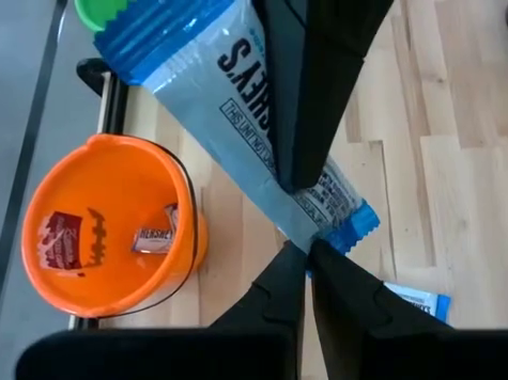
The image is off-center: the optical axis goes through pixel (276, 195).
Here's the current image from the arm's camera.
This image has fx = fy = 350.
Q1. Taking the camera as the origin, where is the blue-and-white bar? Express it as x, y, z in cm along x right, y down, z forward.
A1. [-0.6, -1.9, 8.8]

